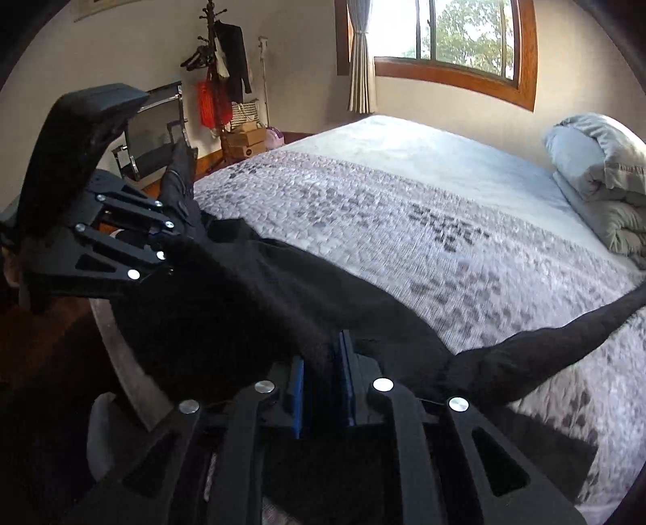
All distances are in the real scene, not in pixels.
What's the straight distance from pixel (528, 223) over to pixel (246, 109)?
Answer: Approximately 267.5 cm.
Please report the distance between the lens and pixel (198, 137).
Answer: Approximately 201.5 cm.
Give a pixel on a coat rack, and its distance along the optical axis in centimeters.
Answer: (218, 81), 155.6 cm
